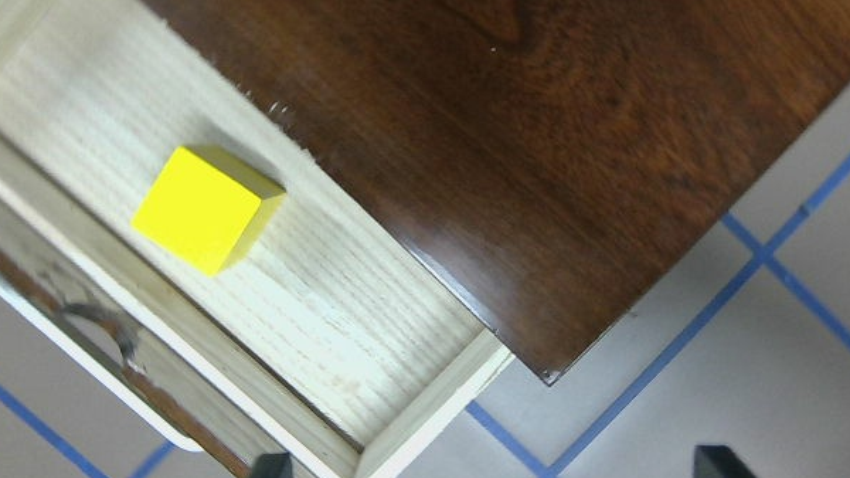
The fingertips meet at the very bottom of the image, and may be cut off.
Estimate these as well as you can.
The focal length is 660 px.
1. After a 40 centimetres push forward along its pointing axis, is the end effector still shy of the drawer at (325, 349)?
no
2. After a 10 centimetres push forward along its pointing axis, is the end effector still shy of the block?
yes
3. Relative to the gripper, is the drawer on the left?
yes
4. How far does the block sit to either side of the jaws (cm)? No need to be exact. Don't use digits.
left thirteen centimetres
